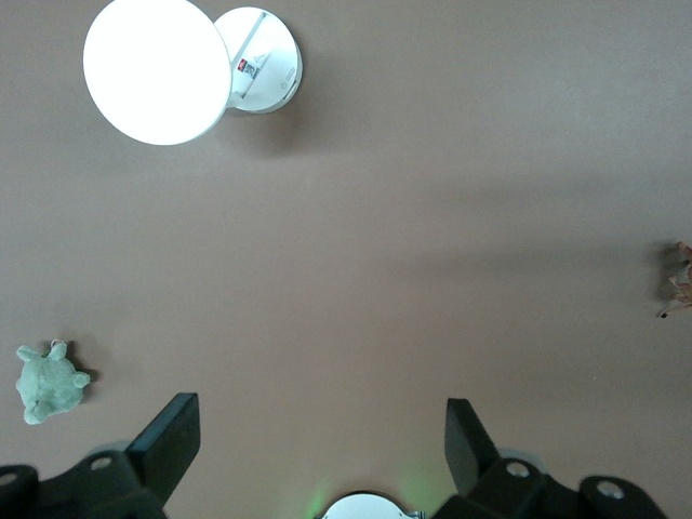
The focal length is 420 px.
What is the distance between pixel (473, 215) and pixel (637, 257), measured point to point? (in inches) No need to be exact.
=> 10 in.
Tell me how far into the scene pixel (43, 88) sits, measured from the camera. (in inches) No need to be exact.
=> 22 in.
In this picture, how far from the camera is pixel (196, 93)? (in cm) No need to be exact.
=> 34 cm.
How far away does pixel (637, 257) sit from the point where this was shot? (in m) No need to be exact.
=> 0.59 m.
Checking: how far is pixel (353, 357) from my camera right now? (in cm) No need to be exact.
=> 64 cm.
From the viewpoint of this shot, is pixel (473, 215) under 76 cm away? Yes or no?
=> Yes.
